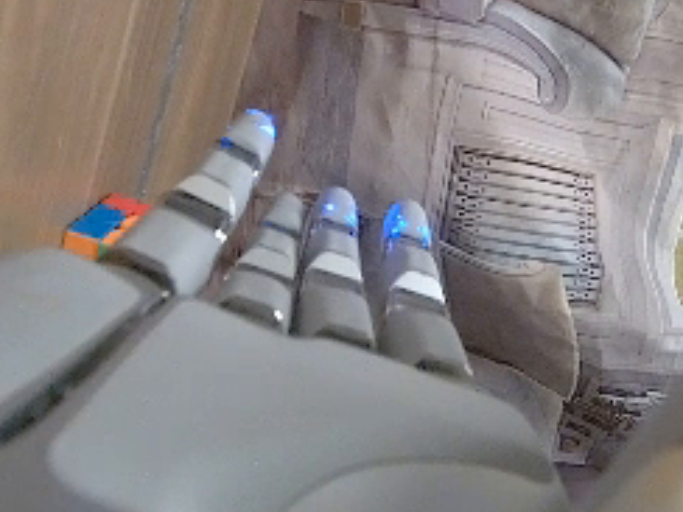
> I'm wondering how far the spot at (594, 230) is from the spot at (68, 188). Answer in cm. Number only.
54.3
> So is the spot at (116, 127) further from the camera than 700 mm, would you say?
No
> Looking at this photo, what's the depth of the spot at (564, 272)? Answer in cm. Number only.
66.4
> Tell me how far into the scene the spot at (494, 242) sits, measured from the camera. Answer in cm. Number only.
65.0
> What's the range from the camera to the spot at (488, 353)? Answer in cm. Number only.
68.8
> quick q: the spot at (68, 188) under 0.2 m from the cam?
No
